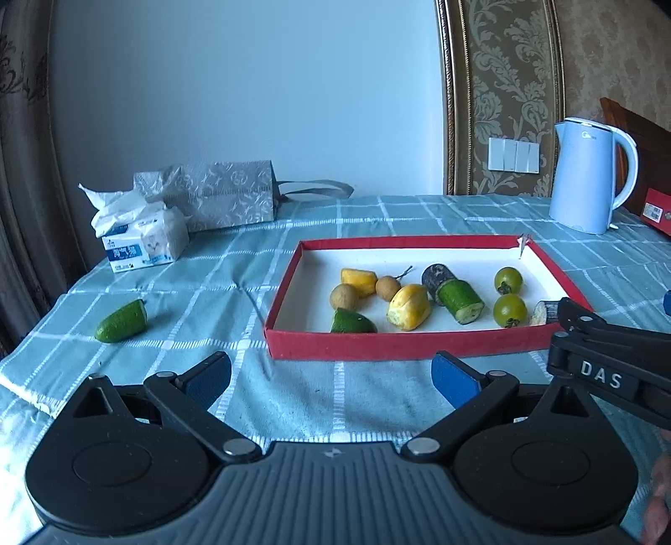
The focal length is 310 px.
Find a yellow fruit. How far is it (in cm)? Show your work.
Pixel: (409, 306)
Edge pixels: (394, 326), (426, 288)
Apparent span = √((426 - 394)² + (326 - 288)²) = 50 px
Actual span ≈ 4.8 cm
Distance from the camera = focal length · actual span / apparent span = 310 · 4.8 / 50 = 29.8 cm
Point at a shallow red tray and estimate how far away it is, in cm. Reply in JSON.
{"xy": [403, 344], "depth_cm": 24.1}
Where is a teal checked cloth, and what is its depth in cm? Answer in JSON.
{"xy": [376, 217], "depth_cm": 57.1}
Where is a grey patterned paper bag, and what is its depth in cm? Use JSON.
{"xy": [226, 202], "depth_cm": 55.3}
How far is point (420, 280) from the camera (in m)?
0.360
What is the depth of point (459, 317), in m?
0.277
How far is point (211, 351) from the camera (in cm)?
27.3
